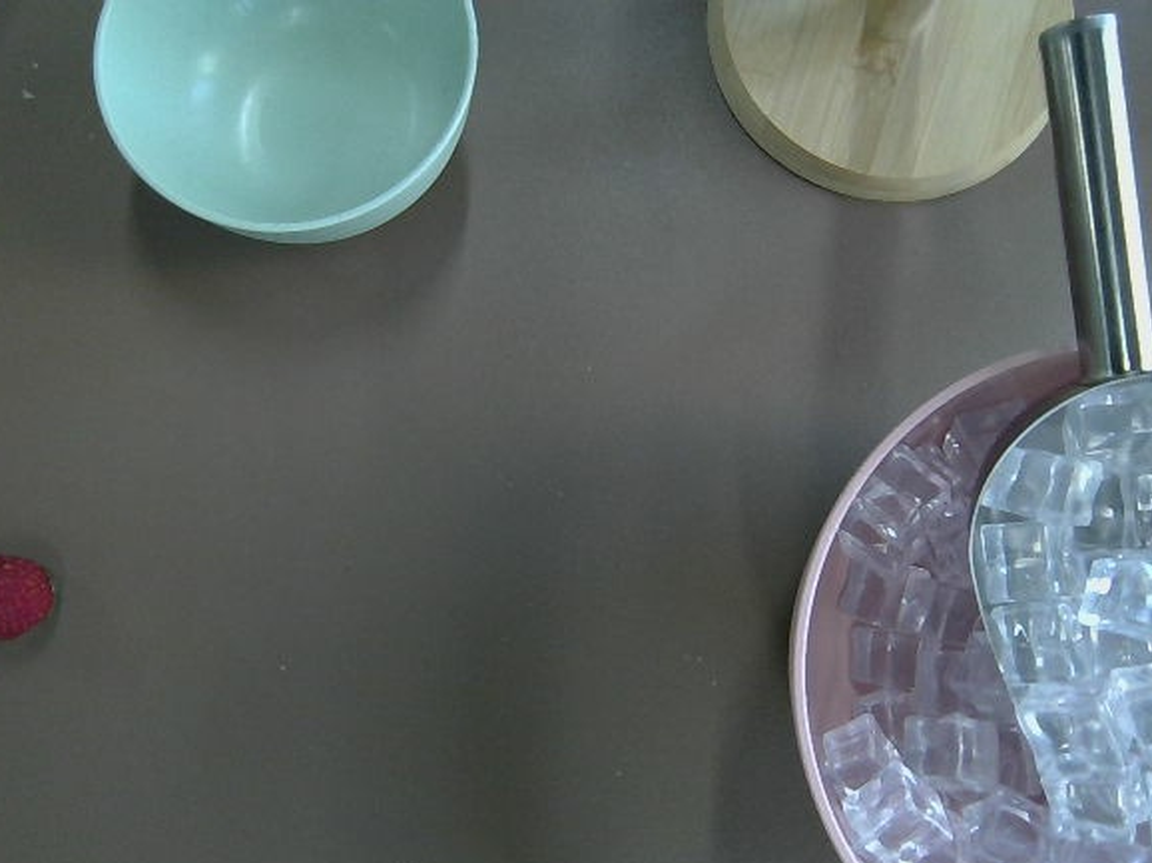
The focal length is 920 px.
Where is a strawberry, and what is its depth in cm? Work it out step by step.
Pixel: (6, 596)
Edges: (4, 555), (4, 638)
Apparent size = 638 - 555 = 83 px
Physical size ≈ 3.0 cm
Distance = focal length * physical size / apparent size = 920 * 3.0 / 83 = 33.3 cm
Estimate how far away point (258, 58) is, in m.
0.373
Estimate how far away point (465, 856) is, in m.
0.345
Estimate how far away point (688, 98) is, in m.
0.383
